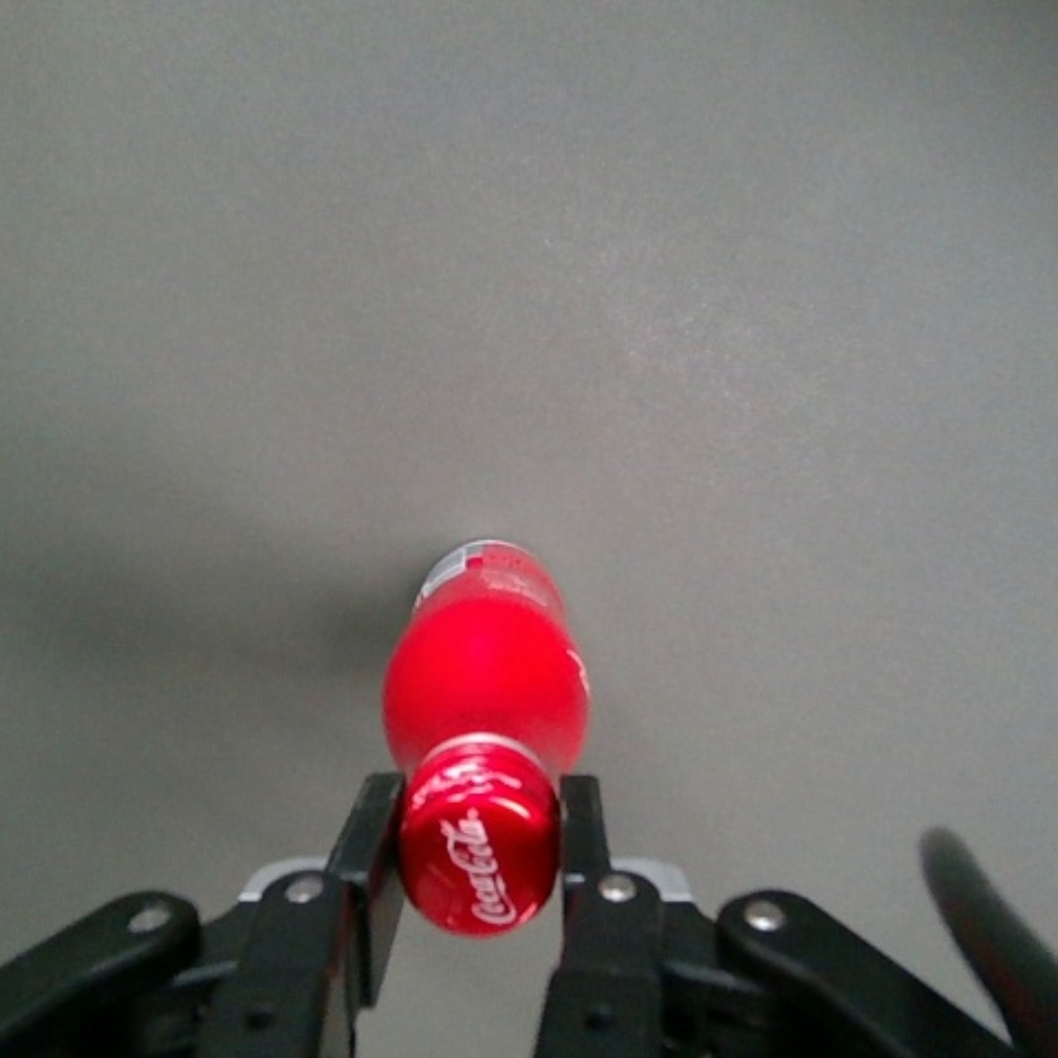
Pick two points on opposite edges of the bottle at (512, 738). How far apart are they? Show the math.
Actual size ≈ 4.2 cm
Edge pixels: (386, 738), (583, 738)
Size in pixels = 583 - 386 = 197 px
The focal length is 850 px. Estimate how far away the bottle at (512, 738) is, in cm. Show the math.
Depth = focal length * actual size / size in pixels = 850 * 4.2 / 197 = 18.1 cm
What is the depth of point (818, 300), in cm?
30.6
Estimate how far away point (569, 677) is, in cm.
18.4
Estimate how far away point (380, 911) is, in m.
0.13
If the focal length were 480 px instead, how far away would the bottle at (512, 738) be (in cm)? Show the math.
Depth = focal length * actual size / size in pixels = 480 * 4.2 / 197 = 10.2 cm
